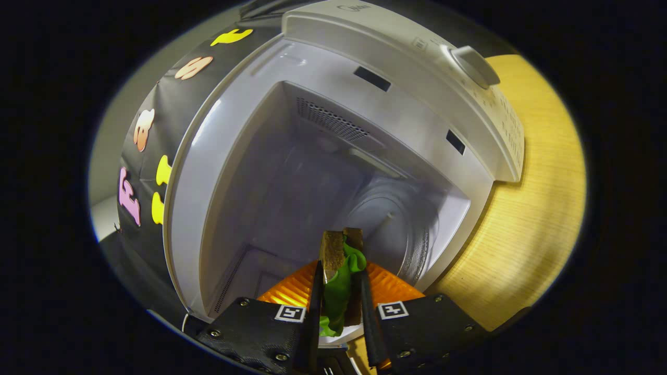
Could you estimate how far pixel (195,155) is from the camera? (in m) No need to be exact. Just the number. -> 0.07
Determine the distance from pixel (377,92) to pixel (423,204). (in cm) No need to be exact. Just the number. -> 13
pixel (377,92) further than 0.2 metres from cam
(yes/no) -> no
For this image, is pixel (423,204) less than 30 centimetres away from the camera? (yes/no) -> yes
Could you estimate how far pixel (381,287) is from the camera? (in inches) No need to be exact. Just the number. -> 3
